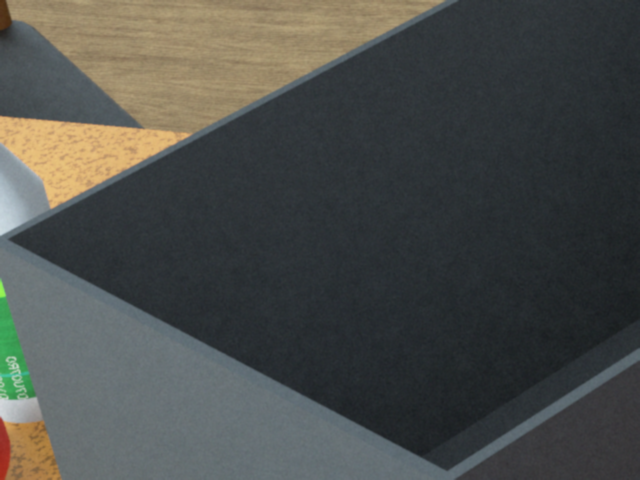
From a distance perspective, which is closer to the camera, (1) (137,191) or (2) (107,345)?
(2) (107,345)

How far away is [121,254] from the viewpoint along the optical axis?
3.691ft

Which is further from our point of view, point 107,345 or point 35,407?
point 35,407

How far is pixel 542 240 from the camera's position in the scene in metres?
1.28

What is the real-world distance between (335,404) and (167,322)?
4.53 inches

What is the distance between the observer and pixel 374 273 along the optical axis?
1219mm

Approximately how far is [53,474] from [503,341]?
24.5cm

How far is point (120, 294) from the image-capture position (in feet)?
3.71

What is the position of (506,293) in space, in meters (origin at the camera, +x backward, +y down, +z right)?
(-1.277, 0.027, 0.092)

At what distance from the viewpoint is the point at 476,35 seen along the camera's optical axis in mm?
1218

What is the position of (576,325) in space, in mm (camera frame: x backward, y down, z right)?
(-1315, 44, 131)

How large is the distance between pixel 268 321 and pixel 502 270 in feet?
0.47

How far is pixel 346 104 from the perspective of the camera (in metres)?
1.18

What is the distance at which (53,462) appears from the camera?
1.34 metres

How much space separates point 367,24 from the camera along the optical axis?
3716mm

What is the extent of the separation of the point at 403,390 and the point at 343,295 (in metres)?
0.07

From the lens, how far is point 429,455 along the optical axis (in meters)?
1.27

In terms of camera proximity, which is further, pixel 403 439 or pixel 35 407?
pixel 35 407

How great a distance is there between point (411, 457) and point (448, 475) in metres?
0.02

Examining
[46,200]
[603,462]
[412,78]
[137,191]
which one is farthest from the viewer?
[46,200]

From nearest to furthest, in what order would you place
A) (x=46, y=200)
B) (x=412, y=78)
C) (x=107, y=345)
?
(x=107, y=345) < (x=412, y=78) < (x=46, y=200)

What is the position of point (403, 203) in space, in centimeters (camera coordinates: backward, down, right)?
(-121.9, -1.7, 3.9)

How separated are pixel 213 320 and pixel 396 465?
0.967 feet
